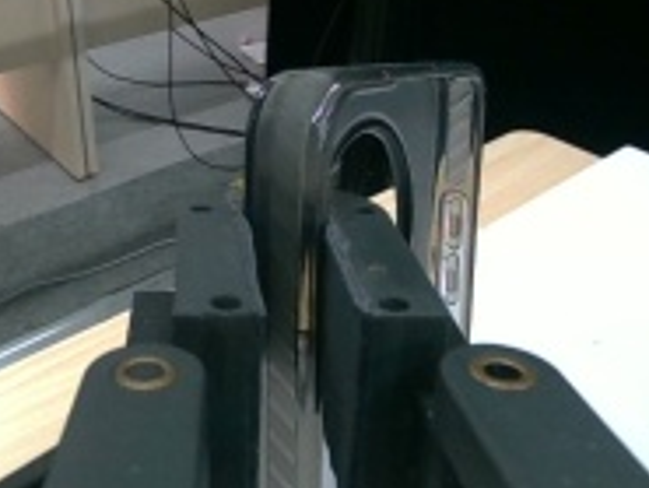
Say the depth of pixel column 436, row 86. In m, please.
about 0.12 m

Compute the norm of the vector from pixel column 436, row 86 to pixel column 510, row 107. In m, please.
about 1.39 m

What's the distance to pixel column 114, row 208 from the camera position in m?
about 1.76 m

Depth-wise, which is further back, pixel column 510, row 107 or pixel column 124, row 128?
pixel column 124, row 128

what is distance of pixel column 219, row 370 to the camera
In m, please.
about 0.08 m

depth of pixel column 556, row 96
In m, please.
about 1.37 m

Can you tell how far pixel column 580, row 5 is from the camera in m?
about 1.27 m

